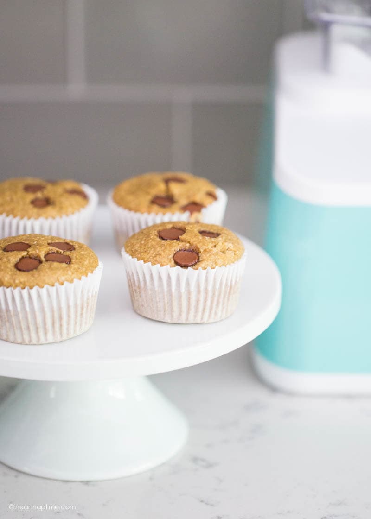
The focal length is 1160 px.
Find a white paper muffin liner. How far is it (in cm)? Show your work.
Position in the image: (184, 291)
Edge pixels: (129, 288), (239, 293)
Size in the image = sqrt((239 - 129)^2 + (293 - 288)^2) = 110 px
Actual size: about 6.3 cm
Distance from the camera = focal length * actual size / size in the image = 1160 * 6.3 / 110 = 66.4 cm
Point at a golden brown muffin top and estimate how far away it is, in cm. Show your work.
Position in the image: (185, 245)
Edge pixels: (125, 243), (244, 247)
Size in the image = sqrt((244 - 125)^2 + (247 - 243)^2) = 119 px
Actual size: about 6.9 cm
Distance from the camera = focal length * actual size / size in the image = 1160 * 6.9 / 119 = 67.3 cm
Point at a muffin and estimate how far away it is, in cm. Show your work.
Position in the image: (184, 271)
Edge pixels: (126, 269), (242, 273)
Size in the image = sqrt((242 - 126)^2 + (273 - 269)^2) = 116 px
Actual size: about 6.7 cm
Distance from the camera = focal length * actual size / size in the image = 1160 * 6.7 / 116 = 67.0 cm
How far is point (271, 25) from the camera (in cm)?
97.1
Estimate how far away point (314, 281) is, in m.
0.754
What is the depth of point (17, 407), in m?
0.710
